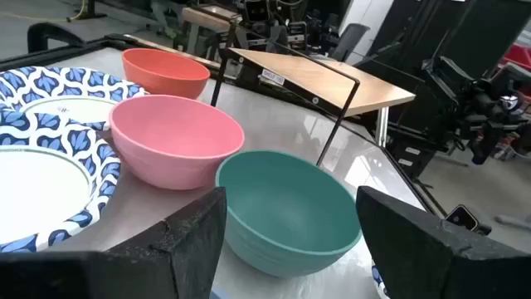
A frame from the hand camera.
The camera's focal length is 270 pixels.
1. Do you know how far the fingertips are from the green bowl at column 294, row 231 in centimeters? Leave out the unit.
22.9
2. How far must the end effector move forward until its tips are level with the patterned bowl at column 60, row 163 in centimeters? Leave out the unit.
18.1
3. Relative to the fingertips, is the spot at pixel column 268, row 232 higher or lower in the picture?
lower
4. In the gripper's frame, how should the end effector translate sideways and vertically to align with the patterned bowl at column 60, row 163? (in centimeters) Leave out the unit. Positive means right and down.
[-24.6, 5.9]
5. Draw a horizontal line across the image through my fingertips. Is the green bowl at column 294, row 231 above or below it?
below
